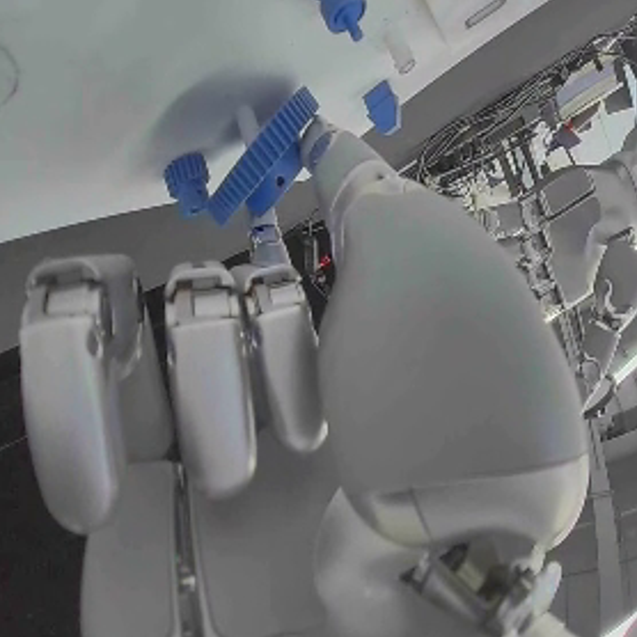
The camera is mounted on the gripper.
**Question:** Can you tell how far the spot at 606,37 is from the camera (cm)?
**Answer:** Looks like 28.8 cm.

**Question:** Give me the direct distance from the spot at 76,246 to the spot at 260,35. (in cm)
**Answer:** I'd say 14.8 cm.

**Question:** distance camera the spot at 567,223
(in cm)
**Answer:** Approximately 18.8 cm.

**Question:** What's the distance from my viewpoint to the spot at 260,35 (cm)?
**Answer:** About 8.1 cm.

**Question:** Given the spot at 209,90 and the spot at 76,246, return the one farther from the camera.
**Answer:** Looks like the spot at 76,246.

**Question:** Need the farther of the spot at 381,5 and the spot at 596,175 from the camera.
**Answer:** I think the spot at 596,175.

